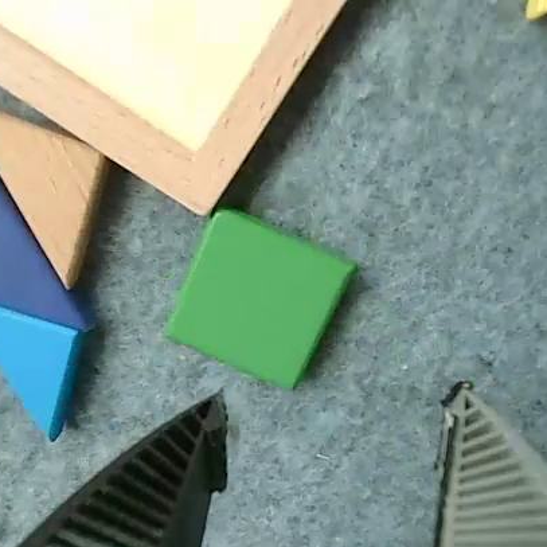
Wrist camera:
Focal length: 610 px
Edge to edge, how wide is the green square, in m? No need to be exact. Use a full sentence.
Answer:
The green square is roughly 0.03 m across.
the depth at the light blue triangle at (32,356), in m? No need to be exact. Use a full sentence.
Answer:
In this image, the depth of the light blue triangle at (32,356) is roughly 0.15 m.
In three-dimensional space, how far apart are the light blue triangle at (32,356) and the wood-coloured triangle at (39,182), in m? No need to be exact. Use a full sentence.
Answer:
The distance separating the light blue triangle at (32,356) and the wood-coloured triangle at (39,182) is roughly 0.04 m.
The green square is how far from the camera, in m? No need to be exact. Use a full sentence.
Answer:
From the lens, the green square is about 0.14 m away.
